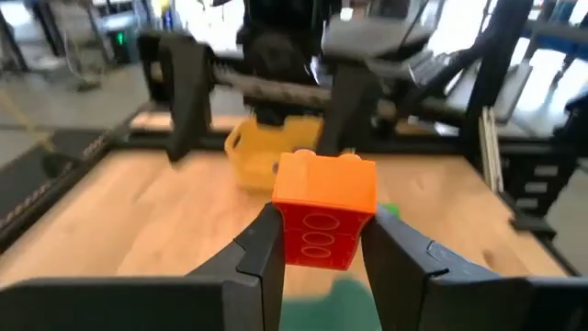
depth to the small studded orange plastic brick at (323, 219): 0.097 meters
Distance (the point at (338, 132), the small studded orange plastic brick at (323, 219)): 0.080 meters
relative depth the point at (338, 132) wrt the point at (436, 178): -0.374 meters
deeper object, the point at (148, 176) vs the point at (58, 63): the point at (58, 63)
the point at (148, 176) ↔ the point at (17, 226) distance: 0.184 meters
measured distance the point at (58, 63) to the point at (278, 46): 4.554 meters
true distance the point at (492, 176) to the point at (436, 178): 0.097 meters
